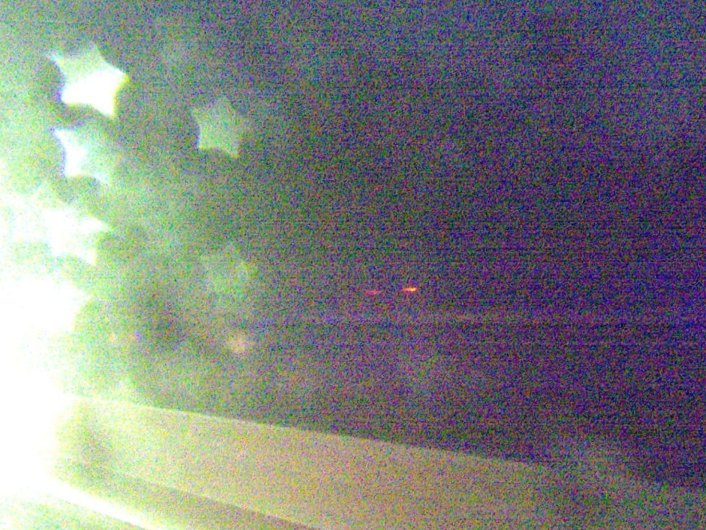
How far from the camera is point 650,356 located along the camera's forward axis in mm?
4200

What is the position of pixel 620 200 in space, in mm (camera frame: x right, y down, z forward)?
(13092, -3104, 37885)

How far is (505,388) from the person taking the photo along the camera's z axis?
4326 mm

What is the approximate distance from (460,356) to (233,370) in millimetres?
2183

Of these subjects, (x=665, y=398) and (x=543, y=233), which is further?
(x=543, y=233)

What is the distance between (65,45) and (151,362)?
6.29m

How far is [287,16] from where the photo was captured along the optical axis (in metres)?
1.35

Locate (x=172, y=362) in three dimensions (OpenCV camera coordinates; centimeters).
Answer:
(-165, 89, 763)

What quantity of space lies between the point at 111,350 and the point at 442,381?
5026 millimetres

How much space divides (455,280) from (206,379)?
237 centimetres

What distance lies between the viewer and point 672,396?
378cm

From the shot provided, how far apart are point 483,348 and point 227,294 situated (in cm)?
6168

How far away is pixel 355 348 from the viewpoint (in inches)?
238

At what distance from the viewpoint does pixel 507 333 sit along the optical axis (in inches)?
209

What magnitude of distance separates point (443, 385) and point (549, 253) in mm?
36352

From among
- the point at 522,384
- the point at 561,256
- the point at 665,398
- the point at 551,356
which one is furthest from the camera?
the point at 561,256

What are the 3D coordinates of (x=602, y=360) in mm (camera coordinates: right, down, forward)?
(1431, 529, 4418)

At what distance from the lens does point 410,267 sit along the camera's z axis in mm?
54528

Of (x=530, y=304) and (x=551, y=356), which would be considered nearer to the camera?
(x=551, y=356)

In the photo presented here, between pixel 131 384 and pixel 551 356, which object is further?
pixel 131 384

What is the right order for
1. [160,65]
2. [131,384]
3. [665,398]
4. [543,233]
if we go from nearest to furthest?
1. [160,65]
2. [665,398]
3. [131,384]
4. [543,233]

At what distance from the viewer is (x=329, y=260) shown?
54.9 m

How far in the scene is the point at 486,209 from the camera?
4395 centimetres
